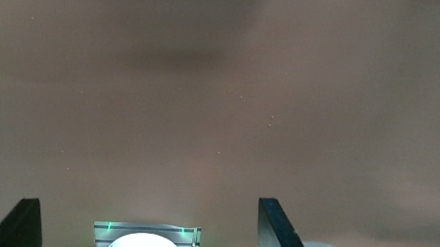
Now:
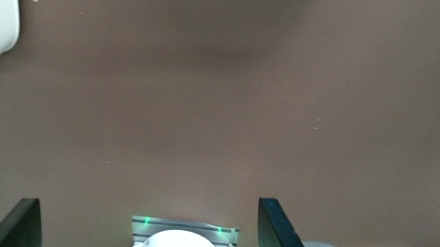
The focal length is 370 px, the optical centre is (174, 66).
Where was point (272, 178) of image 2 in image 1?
[230, 175]
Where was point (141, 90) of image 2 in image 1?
[96, 94]
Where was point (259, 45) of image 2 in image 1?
[212, 45]
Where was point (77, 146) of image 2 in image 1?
[33, 154]
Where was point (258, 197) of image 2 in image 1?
[217, 195]
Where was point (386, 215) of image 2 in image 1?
[339, 205]
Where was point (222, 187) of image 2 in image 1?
[183, 188]
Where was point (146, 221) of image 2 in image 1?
[109, 226]
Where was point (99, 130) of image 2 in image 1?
[55, 137]
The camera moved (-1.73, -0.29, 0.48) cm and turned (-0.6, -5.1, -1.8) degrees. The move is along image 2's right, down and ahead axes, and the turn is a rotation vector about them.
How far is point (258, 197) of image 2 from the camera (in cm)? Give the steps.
In image 1: (217, 195)
Lens distortion: small
Corrected for the turn = (217, 195) rotated by (0.6, 5.1, 1.8) degrees = (247, 194)
Shift in x = 247 − 258 = -11 px
Pixels from centre = 247 − 174 = 73 px
Depth = (focal length × move right − pixels from centre × move ahead) / shift = (370 × (-1.73) − 73 × 0.48) / (-11) = (-640.1 − 35.04) / (-11) = -675.14 / (-11) = 61.4 cm
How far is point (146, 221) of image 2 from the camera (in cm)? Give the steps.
In image 1: (109, 226)
Lens distortion: small
Corrected for the turn = (109, 226) rotated by (0.6, 5.1, 1.8) degrees = (138, 218)
Shift in x = 138 − 146 = -8 px, too small to triangulate
Depth ≈ 67.5 cm
